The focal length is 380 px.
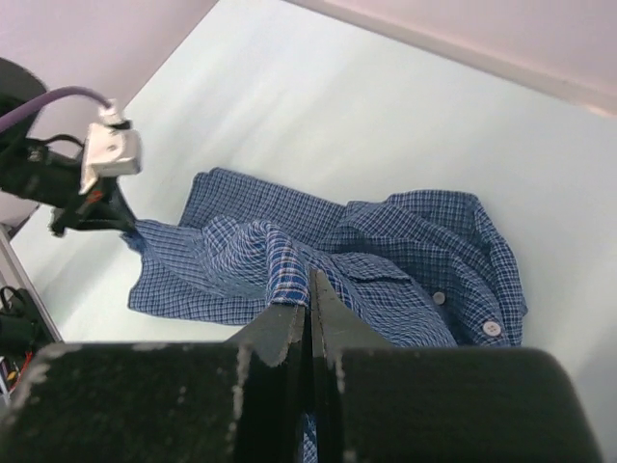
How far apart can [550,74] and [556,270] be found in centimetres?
25.3

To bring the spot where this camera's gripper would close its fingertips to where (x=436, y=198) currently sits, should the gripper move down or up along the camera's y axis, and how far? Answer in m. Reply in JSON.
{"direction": "up", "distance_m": 0.052}

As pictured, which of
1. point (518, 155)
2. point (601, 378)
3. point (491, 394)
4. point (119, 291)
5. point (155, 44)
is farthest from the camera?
point (155, 44)

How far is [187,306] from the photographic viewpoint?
1.698ft

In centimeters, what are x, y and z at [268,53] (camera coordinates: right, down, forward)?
(-8.7, -31.0, 69.3)

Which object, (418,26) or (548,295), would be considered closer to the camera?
(548,295)

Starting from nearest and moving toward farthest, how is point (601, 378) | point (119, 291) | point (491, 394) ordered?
point (491, 394), point (601, 378), point (119, 291)

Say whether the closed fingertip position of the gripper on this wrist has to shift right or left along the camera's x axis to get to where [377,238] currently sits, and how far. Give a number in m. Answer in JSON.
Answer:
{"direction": "right", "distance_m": 0.070}

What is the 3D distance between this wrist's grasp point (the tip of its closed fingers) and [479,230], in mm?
334

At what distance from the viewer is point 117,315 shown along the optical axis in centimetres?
59.1

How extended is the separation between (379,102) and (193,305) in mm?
391

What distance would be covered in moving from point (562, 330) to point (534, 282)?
0.178 feet

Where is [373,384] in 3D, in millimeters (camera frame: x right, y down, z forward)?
(5, 14, 35)

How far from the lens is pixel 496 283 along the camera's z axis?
0.404 m

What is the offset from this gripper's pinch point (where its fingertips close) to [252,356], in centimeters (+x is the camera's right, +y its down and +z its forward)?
(-0.6, -0.3, -10.8)

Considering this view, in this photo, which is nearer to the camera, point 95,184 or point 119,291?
point 95,184

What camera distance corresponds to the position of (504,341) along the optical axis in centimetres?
36.7

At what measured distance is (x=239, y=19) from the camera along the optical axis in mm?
757

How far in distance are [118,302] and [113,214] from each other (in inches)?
8.00

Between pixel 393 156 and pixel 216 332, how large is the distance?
34.1cm

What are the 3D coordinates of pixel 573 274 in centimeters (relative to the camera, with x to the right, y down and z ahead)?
(27.3, 5.1, 41.3)

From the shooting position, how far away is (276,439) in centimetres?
6.4

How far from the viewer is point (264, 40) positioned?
27.96 inches

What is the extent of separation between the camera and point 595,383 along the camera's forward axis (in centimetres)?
37.3

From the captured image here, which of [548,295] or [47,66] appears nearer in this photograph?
[548,295]

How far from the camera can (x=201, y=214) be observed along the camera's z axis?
23.11 inches

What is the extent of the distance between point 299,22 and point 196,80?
0.219m
